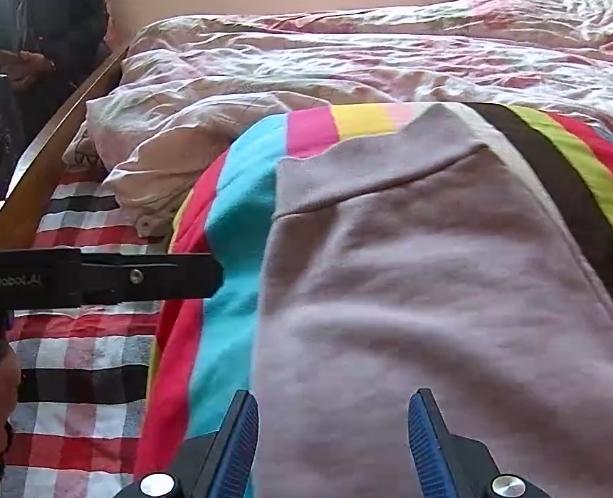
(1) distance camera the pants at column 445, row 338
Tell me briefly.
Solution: It's about 186 millimetres away.
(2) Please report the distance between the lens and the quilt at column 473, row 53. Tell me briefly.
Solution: 956 millimetres from the camera.
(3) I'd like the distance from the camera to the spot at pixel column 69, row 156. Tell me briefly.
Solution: Estimated at 721 millimetres.
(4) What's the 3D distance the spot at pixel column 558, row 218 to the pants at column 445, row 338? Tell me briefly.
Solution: About 131 millimetres apart.
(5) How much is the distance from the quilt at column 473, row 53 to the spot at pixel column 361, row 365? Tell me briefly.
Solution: Looks like 1009 millimetres.
